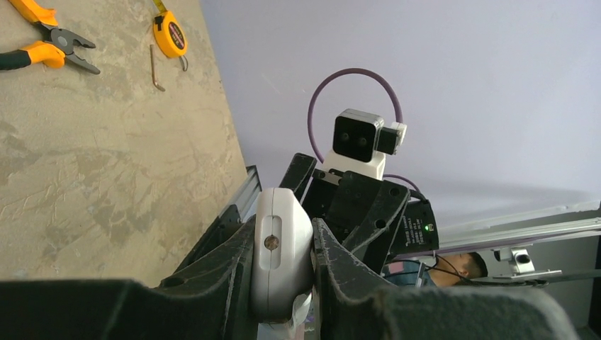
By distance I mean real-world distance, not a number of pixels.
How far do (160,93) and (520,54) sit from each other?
0.729 meters

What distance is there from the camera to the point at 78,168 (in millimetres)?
271

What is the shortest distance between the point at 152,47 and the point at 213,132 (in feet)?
0.617

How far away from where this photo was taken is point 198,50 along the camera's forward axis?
57.5 centimetres

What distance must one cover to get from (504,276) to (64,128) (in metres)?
0.934

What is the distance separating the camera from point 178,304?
4.3cm

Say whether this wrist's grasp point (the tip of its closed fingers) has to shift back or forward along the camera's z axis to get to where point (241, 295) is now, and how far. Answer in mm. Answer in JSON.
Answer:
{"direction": "back", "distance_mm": 64}

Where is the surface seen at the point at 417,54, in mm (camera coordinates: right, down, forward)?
(249, -261, 671)

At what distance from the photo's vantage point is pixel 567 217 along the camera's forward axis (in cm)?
78.7

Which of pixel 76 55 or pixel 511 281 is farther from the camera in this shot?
pixel 511 281

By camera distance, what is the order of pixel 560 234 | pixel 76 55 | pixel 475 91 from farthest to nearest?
pixel 560 234 > pixel 475 91 > pixel 76 55

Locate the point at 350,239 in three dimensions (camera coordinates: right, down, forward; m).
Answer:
(0.032, 0.047, 0.216)

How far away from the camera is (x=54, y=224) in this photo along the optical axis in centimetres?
24.1

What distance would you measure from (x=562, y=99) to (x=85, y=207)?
91.3cm

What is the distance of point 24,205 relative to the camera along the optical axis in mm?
222

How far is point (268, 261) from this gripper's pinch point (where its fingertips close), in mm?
46

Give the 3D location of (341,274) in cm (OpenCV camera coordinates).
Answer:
(1.0, 2.7, 8.1)

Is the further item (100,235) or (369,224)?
(100,235)

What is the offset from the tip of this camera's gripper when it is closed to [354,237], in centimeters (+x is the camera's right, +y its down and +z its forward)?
(4.3, 2.2, 6.8)

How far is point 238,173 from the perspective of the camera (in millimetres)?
671

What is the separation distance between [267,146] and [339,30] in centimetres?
31.7

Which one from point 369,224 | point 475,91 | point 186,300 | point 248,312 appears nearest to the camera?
point 186,300

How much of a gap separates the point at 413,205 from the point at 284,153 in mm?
488

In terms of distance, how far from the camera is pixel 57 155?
254 mm

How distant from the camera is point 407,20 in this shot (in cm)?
64.7

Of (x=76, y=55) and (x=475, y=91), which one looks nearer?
(x=76, y=55)

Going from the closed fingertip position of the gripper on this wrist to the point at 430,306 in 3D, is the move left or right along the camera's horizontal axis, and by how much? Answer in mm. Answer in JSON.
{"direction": "right", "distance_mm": 21}
